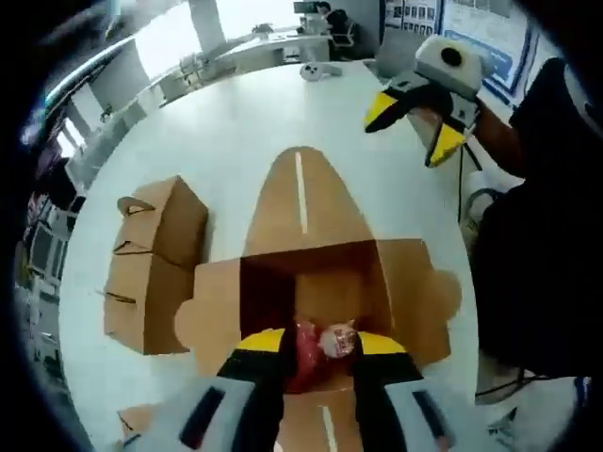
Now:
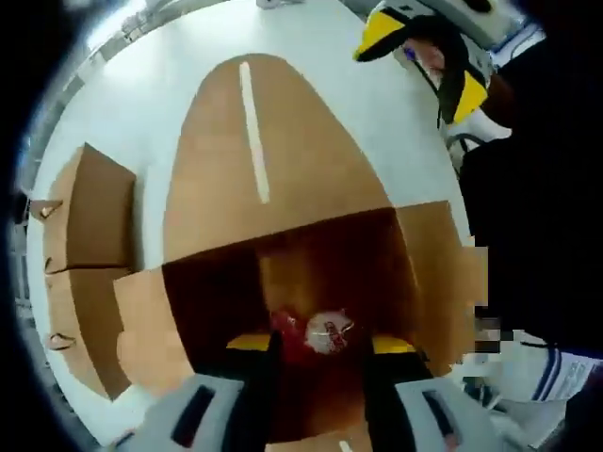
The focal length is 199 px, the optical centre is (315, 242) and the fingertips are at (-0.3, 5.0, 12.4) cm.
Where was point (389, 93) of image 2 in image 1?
[400, 156]
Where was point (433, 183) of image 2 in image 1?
[431, 226]
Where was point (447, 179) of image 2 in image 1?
[446, 223]
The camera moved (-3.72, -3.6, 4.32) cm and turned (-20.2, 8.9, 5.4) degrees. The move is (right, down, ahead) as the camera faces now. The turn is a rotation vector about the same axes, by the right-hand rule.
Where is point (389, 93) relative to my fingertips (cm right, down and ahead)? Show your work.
In image 1: (400, 156)
Lens distortion: too large to triangulate
Depth by eye ≈ 17.7 cm
Right of the camera ≈ 8.9 cm
Down from the camera ≈ -17.9 cm
Offset = (right, down, depth) − fingertips = (8.9, -17.9, 17.7) − (-0.3, 5.0, 12.4) = (9.2, -22.9, 5.3) cm
Between the fingers? no
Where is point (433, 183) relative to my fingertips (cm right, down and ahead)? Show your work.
In image 1: (431, 226)
Lens distortion: too large to triangulate
Depth by eye ≈ 17.0 cm
Right of the camera ≈ 12.0 cm
Down from the camera ≈ -6.0 cm
Offset = (right, down, depth) − fingertips = (12.0, -6.0, 17.0) − (-0.3, 5.0, 12.4) = (12.3, -11.0, 4.6) cm
Between the fingers? no
